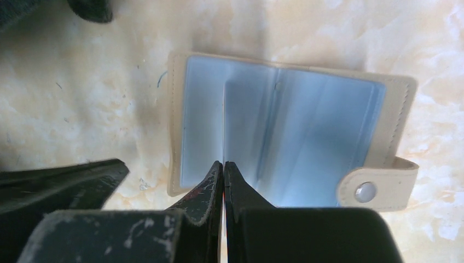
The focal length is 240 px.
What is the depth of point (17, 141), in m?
0.239
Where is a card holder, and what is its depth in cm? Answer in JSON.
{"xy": [305, 123], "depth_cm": 16.9}
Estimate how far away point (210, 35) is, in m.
0.174
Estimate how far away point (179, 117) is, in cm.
19.0
